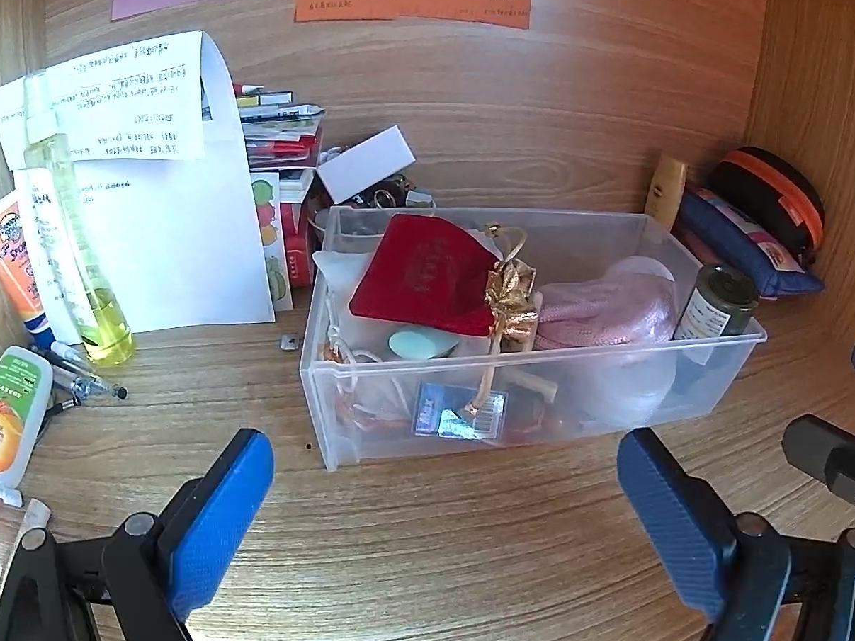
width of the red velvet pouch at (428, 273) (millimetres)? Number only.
59

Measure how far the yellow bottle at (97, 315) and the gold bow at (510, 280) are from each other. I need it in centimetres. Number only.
27.7

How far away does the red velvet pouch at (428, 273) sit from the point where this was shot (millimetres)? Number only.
204

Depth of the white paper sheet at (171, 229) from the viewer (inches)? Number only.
9.9

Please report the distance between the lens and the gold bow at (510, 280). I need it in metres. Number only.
0.218

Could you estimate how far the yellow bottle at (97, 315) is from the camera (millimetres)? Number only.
232

